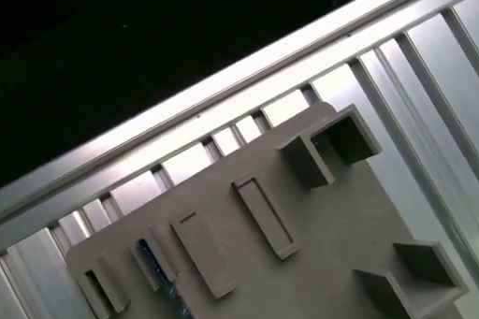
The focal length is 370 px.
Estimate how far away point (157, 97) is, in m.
1.077
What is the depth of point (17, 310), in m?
0.245
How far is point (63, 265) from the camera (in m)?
0.247
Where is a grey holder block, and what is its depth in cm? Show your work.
Position in the image: (410, 293)
Opposite edges: (375, 305), (447, 257)
Apparent size = sqrt((447 - 375)^2 + (305 - 257)^2) = 87 px
Actual size: about 5.2 cm
Distance = focal length * actual size / apparent size = 370 * 5.2 / 87 = 22.1 cm
